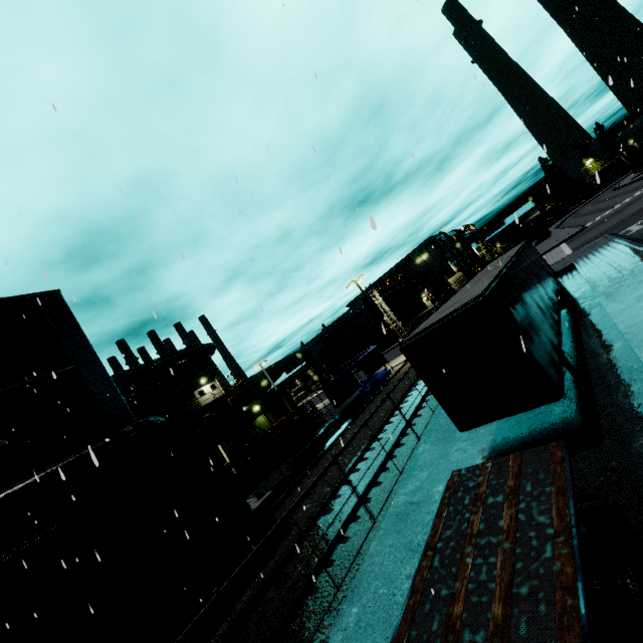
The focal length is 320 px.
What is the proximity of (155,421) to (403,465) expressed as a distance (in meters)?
11.0

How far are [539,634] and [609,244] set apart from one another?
26687mm

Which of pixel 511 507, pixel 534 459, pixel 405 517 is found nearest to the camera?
pixel 511 507

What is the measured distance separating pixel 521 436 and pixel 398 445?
15.6 feet

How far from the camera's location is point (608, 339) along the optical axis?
10906mm

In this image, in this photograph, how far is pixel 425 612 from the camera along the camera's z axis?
12.8 feet

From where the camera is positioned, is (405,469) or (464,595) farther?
(405,469)

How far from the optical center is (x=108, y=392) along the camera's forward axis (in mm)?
15094

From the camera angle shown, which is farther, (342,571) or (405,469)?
(405,469)

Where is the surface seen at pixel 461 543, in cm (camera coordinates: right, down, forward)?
(198, 312, 453)

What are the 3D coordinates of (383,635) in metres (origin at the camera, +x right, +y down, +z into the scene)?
(1.13, 5.75, 5.89)

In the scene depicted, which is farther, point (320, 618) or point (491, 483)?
point (320, 618)

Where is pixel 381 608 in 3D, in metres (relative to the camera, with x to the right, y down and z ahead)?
(1.19, 5.71, 6.40)

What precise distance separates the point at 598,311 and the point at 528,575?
14.2 m

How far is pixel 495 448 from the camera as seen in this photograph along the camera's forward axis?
9250 millimetres

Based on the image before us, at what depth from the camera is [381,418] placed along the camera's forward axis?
18609 mm

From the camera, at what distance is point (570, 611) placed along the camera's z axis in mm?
2957

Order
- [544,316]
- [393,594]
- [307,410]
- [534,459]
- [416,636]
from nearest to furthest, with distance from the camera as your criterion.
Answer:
[416,636]
[534,459]
[393,594]
[544,316]
[307,410]

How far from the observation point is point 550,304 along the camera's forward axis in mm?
12125

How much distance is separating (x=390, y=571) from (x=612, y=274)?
16.7 meters

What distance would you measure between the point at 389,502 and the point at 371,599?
3.03m

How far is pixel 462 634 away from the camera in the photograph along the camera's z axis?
3.39 metres

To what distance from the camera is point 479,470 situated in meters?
5.80
